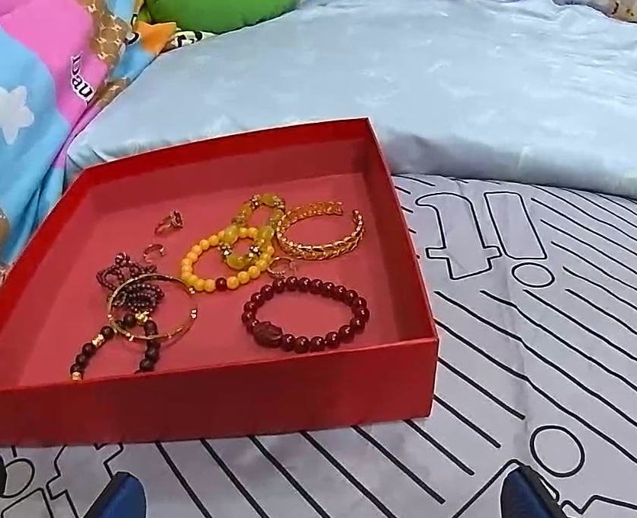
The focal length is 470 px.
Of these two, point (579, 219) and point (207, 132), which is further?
point (207, 132)

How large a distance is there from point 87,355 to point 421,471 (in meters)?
0.196

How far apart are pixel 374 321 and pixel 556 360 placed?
0.318ft

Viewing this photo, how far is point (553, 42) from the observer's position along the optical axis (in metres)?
0.653

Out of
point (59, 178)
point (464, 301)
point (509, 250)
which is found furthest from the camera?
point (59, 178)

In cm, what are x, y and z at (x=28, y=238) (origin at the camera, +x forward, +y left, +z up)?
(41.3, 28.9, 3.3)

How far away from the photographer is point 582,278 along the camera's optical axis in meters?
0.256

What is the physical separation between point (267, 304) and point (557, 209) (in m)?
0.218

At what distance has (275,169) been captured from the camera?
37.8cm

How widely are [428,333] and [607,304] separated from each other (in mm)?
138

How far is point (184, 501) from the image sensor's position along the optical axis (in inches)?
6.91

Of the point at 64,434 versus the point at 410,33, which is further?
the point at 410,33

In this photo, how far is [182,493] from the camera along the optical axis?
0.179 meters

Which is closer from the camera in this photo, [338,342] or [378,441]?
[378,441]

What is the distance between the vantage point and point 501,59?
0.537m

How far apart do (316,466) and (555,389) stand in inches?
4.63

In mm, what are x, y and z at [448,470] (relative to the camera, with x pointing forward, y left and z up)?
(174, -54, -85)

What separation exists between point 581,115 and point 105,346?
441 millimetres

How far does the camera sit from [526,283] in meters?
0.258

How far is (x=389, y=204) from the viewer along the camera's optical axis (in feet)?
0.899

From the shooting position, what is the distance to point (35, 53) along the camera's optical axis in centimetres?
42.2

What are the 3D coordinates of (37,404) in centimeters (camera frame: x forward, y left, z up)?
(18.0, 12.8, -6.0)

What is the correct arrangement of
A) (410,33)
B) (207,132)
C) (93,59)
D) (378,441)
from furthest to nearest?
(410,33)
(93,59)
(207,132)
(378,441)
